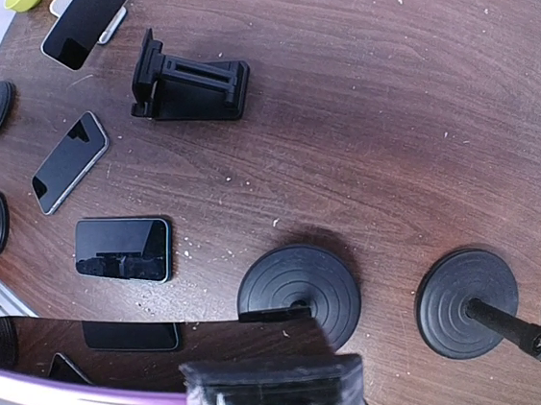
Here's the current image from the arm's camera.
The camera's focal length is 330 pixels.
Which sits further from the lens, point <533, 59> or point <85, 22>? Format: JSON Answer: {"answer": "point <85, 22>"}
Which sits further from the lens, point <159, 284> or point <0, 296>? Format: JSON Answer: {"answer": "point <0, 296>"}
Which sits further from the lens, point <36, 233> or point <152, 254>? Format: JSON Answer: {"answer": "point <36, 233>"}
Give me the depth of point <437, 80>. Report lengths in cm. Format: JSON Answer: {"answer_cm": 29.9}
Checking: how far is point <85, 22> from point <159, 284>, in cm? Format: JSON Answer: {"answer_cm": 36.7}
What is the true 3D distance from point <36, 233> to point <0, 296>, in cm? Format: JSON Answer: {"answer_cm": 16.2}
